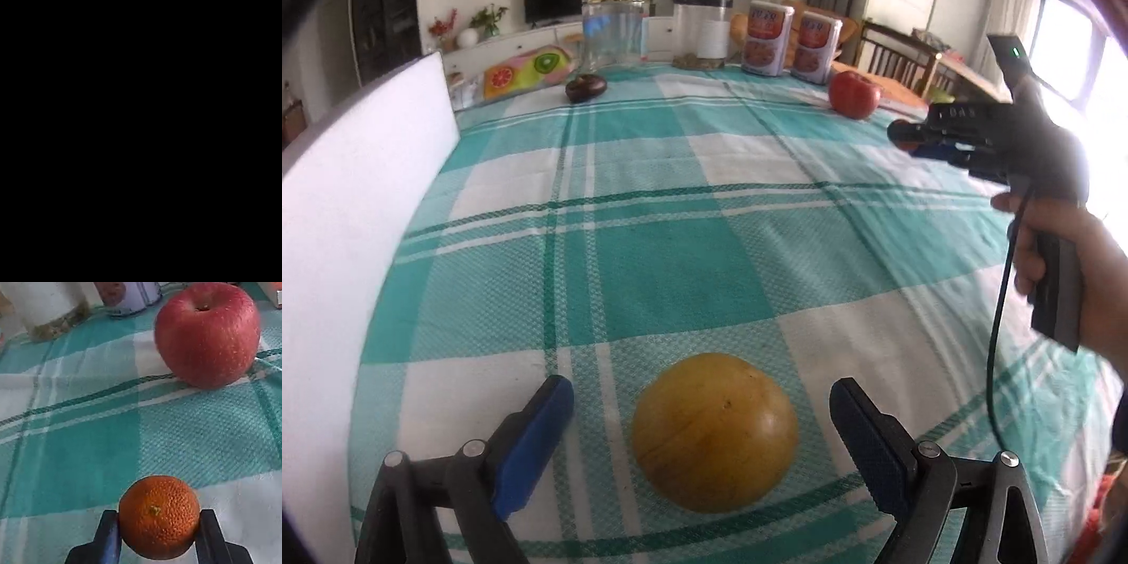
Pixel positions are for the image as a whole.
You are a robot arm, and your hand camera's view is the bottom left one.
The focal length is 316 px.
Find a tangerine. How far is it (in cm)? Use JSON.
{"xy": [158, 516], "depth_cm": 11.1}
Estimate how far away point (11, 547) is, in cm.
16.7
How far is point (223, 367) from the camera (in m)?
0.17
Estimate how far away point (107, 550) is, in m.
0.10
